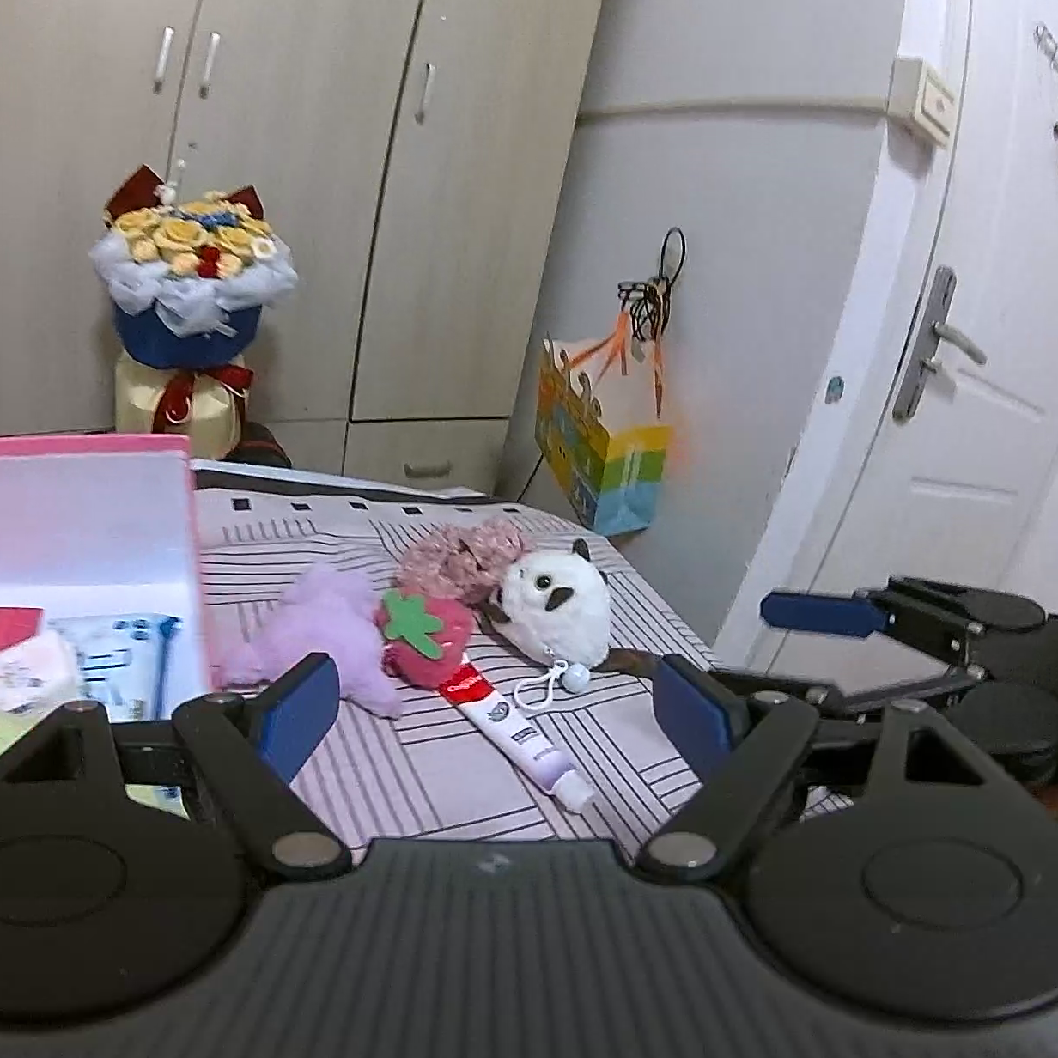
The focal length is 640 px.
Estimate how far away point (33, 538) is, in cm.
33.3
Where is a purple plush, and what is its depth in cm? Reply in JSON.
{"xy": [327, 610], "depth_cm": 37.4}
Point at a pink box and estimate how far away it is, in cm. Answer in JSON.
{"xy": [64, 525], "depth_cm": 33.9}
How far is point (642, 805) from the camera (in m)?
0.334
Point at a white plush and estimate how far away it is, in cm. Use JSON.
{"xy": [551, 606], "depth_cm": 39.9}
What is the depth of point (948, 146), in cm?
55.4
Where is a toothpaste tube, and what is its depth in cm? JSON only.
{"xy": [471, 691], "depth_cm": 38.2}
